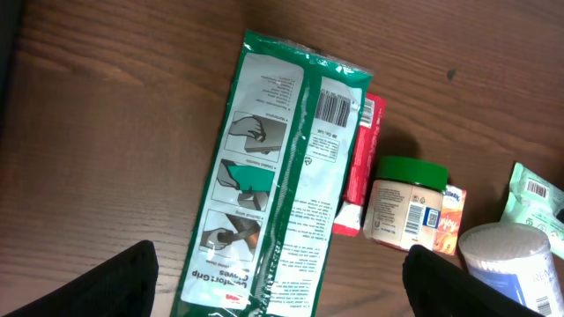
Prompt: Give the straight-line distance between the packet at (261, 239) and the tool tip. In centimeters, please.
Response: 17.6 cm

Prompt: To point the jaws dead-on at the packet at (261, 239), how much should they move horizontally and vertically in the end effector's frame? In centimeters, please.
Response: left by 2.1 cm, down by 11.1 cm

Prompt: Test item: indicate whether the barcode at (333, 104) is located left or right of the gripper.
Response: right

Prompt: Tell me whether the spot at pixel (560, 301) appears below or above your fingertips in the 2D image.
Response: below

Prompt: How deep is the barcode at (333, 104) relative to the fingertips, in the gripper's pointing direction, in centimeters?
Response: 21.5 cm

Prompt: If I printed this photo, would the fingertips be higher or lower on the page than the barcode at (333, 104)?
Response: lower

